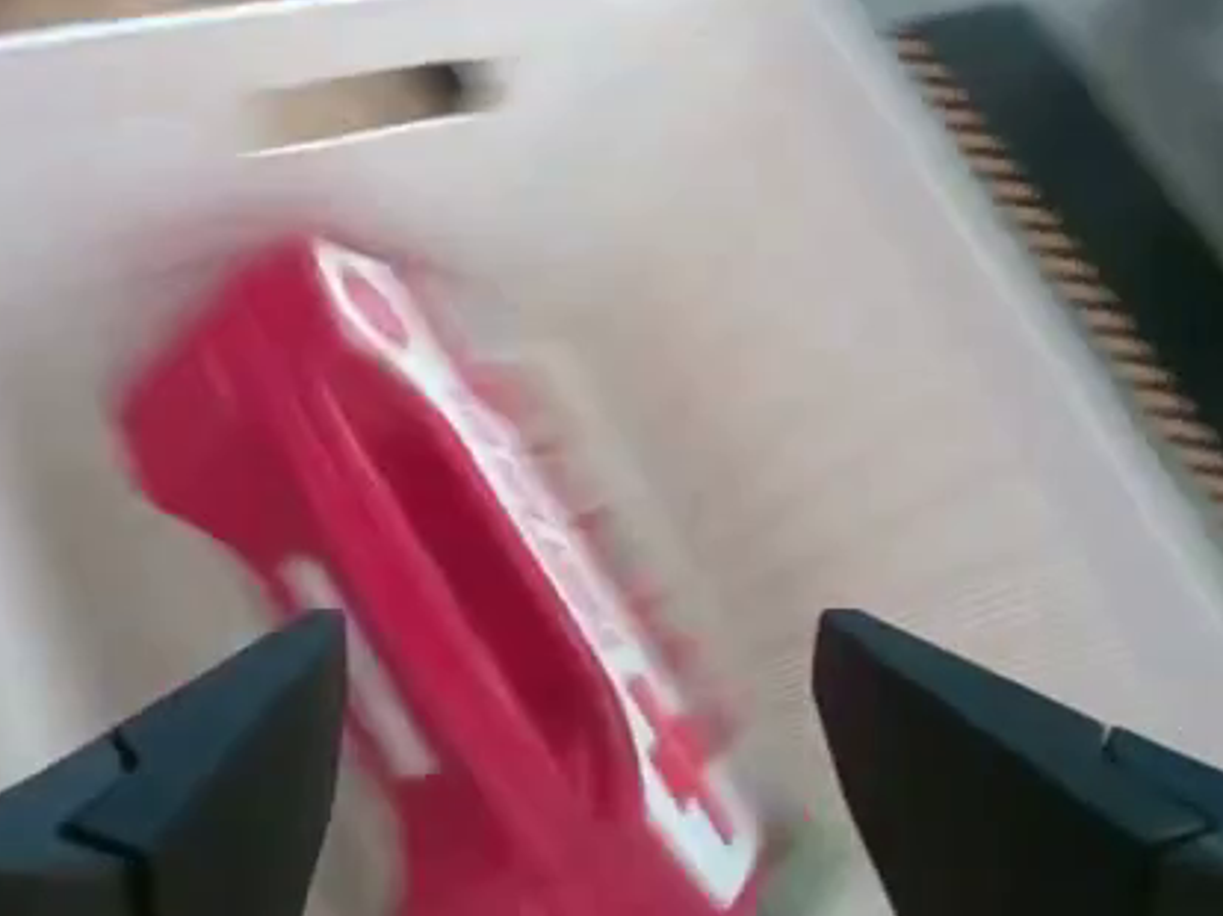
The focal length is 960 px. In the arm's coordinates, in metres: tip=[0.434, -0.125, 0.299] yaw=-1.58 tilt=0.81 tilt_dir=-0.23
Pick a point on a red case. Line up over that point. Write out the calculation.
Red case: at (459, 707)
Where the gripper would land: (370, 856)
Offset right in the image: about 0.008 m
Offset up in the image: about 0.026 m
Image right, in the arm's axes = (cos(yaw), sin(yaw)) = (cos(-1.58), sin(-1.58)) = (-0.009, -1.000)
Image up, in the arm's axes = (-sin(yaw), cos(yaw)) = (1.000, -0.009)
Move = offset right * image right + offset up * image up = 0.008 * (-0.009, -1.000) + 0.026 * (1.000, -0.009) = (0.026, -0.008) m
Target = tip + move = (0.434, -0.125) + (0.026, -0.008) = (0.460, -0.133) m
Distance to move = sqrt(0.026^2 + (-0.008)^2) = 0.027 m
Lined up already (within 0.02 m)? 0.027 >= 0.02, so no
